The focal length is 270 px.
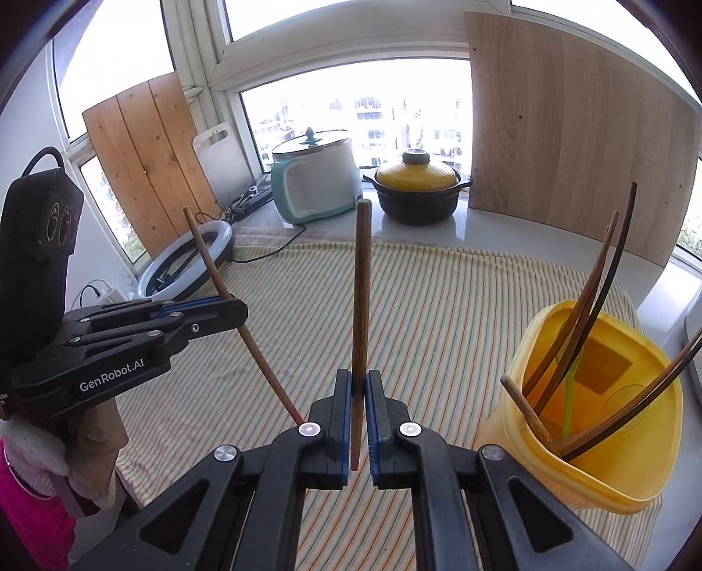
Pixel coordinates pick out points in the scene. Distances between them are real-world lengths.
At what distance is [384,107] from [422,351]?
1.748 ft

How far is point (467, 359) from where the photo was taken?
27.3 centimetres

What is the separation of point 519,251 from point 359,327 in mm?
400

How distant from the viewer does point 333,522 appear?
0.596ft

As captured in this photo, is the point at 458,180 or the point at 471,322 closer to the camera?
the point at 471,322

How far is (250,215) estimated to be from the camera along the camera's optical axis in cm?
58.8

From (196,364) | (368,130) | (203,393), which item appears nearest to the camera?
(203,393)

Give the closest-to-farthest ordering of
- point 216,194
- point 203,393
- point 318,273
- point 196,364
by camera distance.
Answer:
point 203,393 → point 196,364 → point 318,273 → point 216,194

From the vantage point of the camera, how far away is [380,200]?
1.521 ft

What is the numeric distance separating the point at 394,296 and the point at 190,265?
15.81 inches

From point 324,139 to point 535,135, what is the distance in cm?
39.5

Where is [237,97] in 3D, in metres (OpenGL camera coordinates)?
(-0.312, 0.558, -0.515)

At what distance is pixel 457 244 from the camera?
413 mm

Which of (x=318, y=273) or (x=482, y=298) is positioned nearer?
(x=482, y=298)

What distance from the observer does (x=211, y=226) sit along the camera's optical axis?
0.495m

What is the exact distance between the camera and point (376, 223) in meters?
0.483

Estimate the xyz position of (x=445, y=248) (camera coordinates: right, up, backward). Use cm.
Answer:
(14.2, 8.6, -39.3)

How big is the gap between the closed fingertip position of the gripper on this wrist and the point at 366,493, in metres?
0.149

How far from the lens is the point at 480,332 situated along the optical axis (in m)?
0.293

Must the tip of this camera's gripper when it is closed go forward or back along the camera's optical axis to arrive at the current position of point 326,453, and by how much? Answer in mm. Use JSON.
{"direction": "back", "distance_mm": 57}

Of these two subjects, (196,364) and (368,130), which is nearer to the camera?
(196,364)

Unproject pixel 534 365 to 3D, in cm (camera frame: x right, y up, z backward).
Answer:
(12.7, -4.3, -15.5)

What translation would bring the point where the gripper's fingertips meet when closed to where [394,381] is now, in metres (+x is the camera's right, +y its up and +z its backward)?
(0.042, -0.043, -0.143)

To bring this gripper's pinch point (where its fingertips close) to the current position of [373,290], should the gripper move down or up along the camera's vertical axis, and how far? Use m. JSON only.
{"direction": "up", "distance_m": 0.056}

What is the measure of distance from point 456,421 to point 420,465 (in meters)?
0.200

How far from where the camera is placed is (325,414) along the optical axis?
8.9 cm

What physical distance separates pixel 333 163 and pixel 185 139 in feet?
1.271
